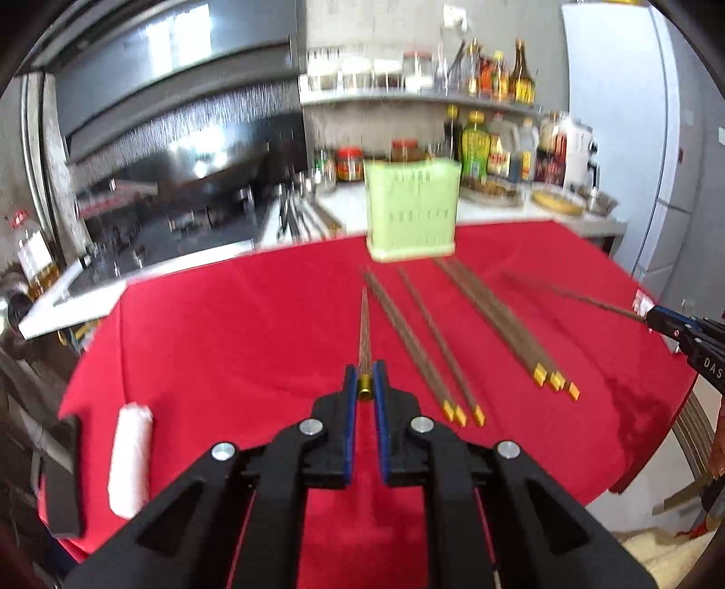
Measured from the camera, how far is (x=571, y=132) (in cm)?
60.8

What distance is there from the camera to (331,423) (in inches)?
3.05

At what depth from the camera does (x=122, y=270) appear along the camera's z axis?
490mm

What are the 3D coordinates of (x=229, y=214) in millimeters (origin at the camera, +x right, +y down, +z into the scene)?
(-334, -229, 625)

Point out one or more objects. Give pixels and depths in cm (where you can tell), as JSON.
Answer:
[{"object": "red cloth", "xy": [227, 340], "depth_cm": 30.9}, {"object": "pale green slotted utensil holder", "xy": [411, 211], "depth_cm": 38.8}, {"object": "brown chopstick", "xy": [364, 326]}, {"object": "white rolled napkin", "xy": [130, 458]}, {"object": "stove", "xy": [181, 213], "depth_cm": 53.3}]

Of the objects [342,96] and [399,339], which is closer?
[399,339]

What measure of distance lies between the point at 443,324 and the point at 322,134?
73.8cm

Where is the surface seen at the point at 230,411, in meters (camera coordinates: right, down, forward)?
(-0.126, 0.102, 0.234)

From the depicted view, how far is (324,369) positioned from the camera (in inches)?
10.71

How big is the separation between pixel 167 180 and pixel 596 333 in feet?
3.333

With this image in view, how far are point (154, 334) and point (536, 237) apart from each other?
698mm

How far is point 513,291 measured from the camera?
35.0cm

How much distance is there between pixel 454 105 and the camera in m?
0.705

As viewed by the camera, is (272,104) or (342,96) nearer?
(342,96)

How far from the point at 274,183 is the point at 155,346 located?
26.58 inches

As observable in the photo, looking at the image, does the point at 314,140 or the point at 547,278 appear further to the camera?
the point at 314,140

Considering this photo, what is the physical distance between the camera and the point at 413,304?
0.342 m

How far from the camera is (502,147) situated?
0.758 meters
